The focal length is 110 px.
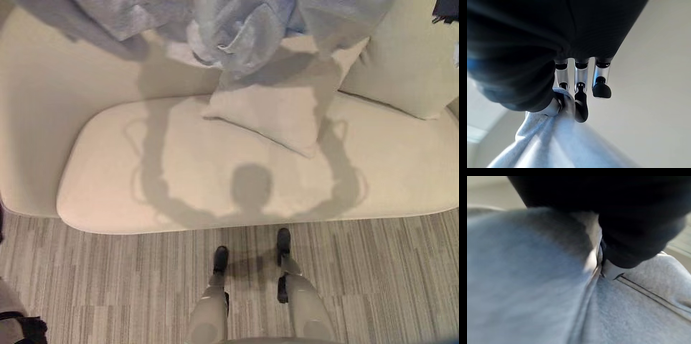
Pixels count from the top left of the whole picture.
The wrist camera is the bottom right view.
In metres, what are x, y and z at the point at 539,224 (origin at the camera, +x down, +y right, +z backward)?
(-0.034, -0.035, -0.090)

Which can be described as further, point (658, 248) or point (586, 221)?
point (586, 221)

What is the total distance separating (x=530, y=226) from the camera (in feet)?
0.290

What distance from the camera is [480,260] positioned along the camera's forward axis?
3.07 inches

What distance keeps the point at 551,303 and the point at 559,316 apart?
0.012m

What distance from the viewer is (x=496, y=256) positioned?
0.081 m

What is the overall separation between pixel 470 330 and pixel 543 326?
0.137 ft

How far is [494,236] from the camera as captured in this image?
8.2 centimetres

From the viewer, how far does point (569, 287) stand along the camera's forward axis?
3.90 inches

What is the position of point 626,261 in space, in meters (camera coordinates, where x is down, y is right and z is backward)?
(-0.004, 0.038, -0.093)

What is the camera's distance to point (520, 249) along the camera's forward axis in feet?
0.282

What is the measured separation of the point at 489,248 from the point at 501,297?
37mm

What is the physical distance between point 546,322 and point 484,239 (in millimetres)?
76

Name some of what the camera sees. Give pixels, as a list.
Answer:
- grey cloth (537, 281)

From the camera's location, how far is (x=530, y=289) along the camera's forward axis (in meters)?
0.082

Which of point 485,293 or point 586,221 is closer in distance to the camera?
point 485,293

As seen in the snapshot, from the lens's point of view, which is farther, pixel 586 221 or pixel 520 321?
pixel 586 221

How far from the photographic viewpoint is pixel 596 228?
0.111 m
